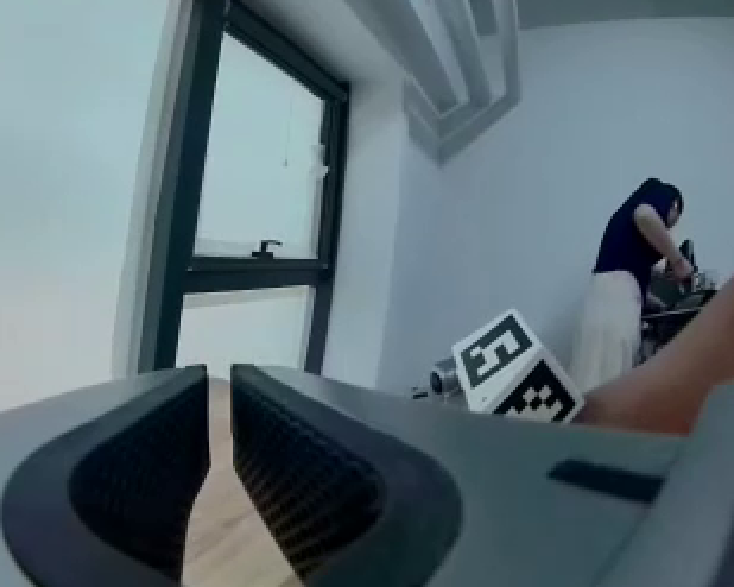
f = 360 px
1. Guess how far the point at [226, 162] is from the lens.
100.7 cm
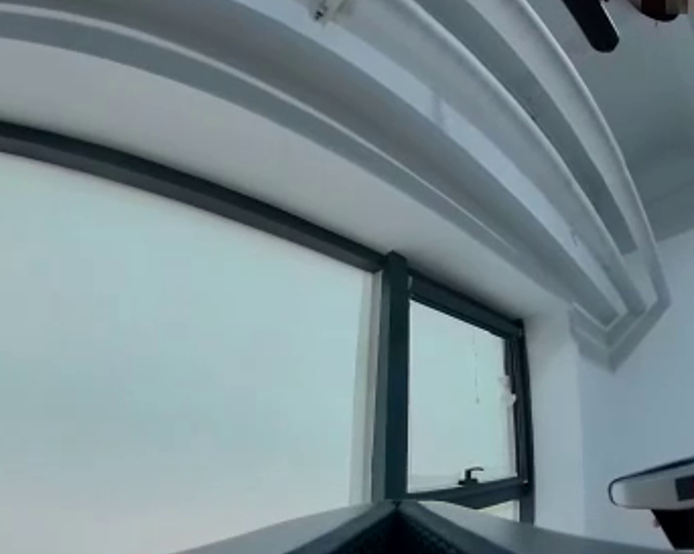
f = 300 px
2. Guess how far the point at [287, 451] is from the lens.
75.1 cm
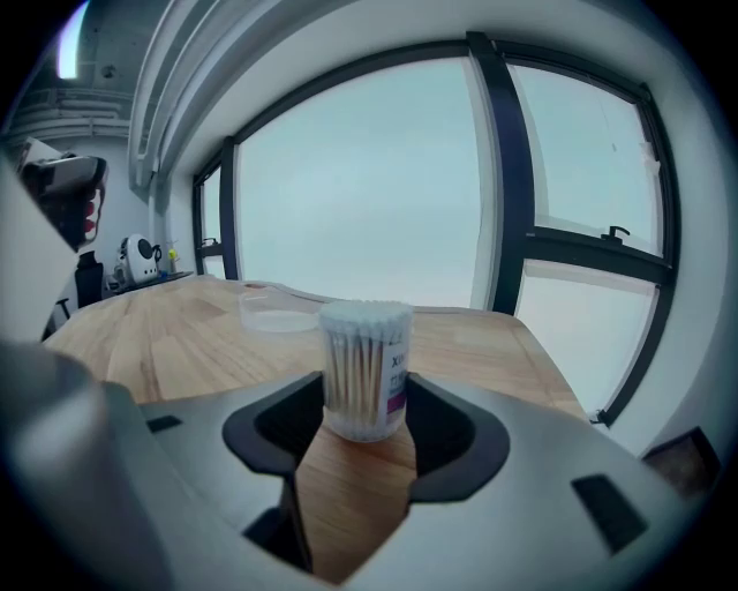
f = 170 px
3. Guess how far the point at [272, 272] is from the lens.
102.9 cm
